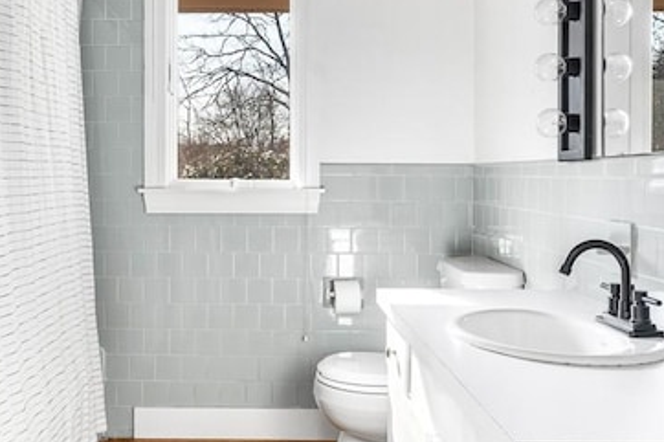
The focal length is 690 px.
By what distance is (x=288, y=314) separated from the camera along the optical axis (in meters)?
3.12

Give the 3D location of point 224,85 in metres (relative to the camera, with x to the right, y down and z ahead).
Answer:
(-0.49, -0.62, 3.08)

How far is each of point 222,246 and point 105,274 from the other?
1.78 ft

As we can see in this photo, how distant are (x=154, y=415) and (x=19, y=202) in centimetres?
139

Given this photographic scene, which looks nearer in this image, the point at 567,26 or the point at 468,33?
the point at 567,26

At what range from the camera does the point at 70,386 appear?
8.11 ft

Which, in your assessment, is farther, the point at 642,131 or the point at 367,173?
the point at 367,173

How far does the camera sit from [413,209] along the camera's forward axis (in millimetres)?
3149

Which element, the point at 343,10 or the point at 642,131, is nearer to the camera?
the point at 642,131

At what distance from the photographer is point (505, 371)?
1.26 meters

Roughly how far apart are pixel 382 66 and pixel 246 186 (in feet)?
2.65

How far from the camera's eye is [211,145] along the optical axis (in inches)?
122

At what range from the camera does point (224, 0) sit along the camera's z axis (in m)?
3.05

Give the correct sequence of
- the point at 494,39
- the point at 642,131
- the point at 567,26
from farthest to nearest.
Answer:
the point at 494,39
the point at 567,26
the point at 642,131

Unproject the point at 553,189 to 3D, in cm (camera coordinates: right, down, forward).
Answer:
(70, -10, 229)

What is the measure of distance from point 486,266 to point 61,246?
1601 mm

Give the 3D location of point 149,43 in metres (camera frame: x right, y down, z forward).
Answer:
(-0.81, -0.79, 2.99)

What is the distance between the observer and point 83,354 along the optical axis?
2644 millimetres

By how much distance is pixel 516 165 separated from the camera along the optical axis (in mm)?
2619

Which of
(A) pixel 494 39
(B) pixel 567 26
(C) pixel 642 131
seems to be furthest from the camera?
(A) pixel 494 39

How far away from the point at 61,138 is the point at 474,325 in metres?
1.66

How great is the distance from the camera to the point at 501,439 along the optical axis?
0.98 meters

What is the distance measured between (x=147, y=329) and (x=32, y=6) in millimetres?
1488
